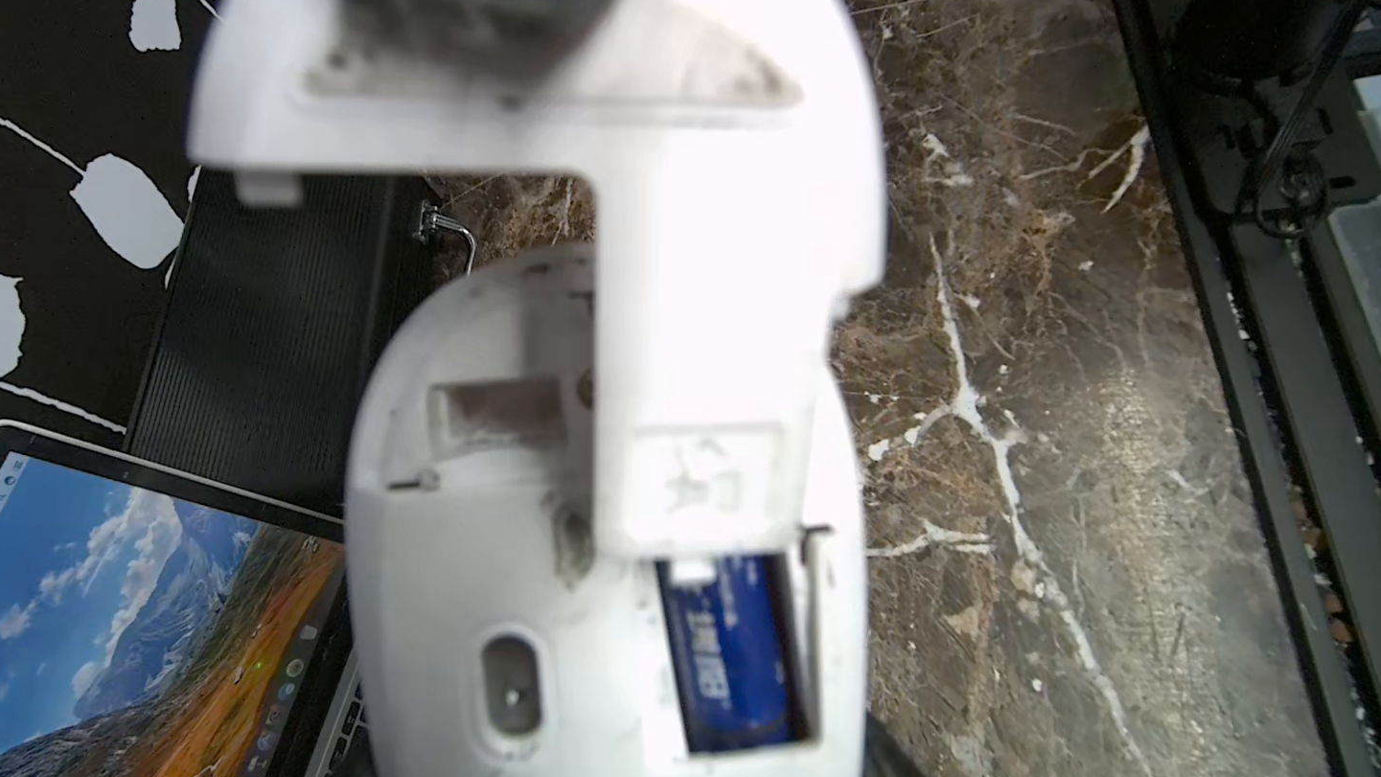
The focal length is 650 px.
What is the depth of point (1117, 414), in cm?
32.5
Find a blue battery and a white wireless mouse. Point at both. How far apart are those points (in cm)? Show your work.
Blue battery: pixel (726, 651), depth ≈ 7.0 cm
White wireless mouse: pixel (599, 660), depth ≈ 6.9 cm
Offset across the image ≈ 1.4 cm
Depth offset = 7.0 - 6.9 = 0.1 cm
Straight-line distance = √(offset across the image² + depth offset²) = √(1.4² + 0.1²) = 1.4 cm
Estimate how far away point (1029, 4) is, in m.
0.423
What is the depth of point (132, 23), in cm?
55.8
